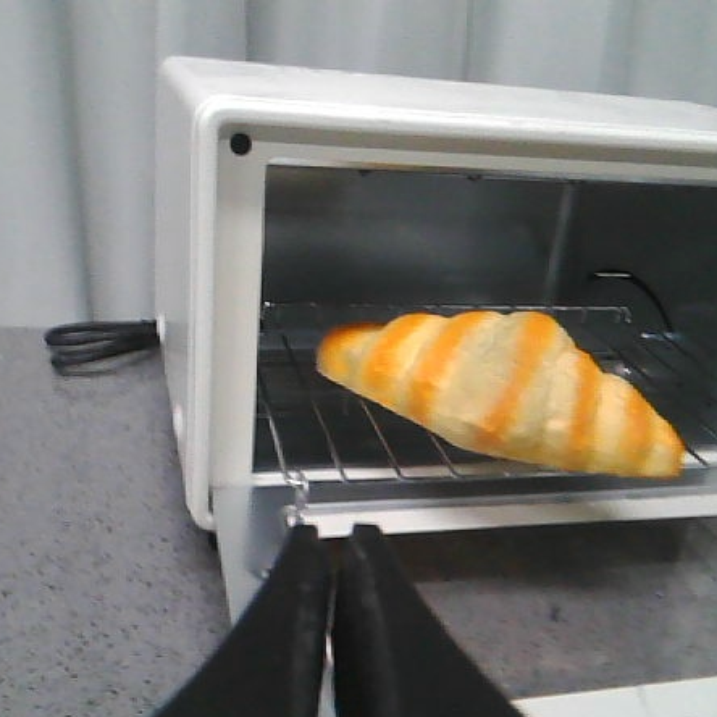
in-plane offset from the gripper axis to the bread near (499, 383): 7cm to the right, 5cm down
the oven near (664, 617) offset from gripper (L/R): 15cm to the right
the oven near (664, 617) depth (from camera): 35cm
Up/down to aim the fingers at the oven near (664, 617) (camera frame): down
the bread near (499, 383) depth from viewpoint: 31cm
